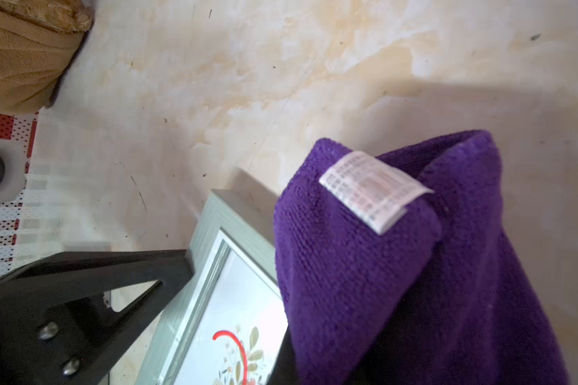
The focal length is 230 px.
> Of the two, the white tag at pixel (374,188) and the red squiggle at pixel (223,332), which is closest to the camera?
The white tag, it seems.
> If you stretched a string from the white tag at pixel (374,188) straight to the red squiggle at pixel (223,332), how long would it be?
Roughly 14.4 cm.
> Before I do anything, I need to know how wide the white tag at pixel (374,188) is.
The white tag at pixel (374,188): about 2.6 cm.
